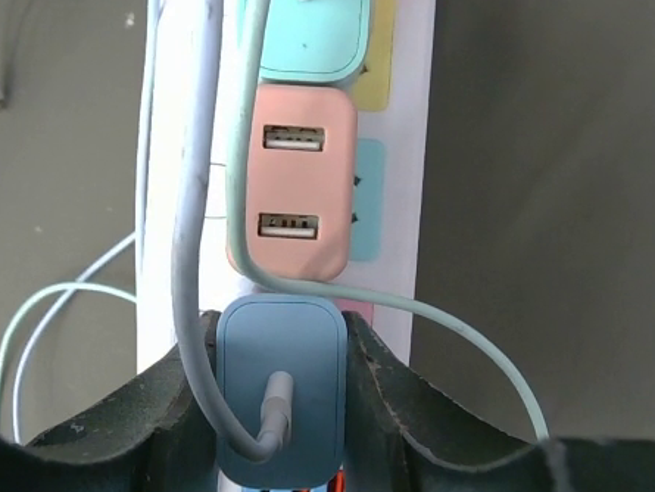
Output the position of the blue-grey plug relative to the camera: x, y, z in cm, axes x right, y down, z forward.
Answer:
-0.3, 2.7, 11.4
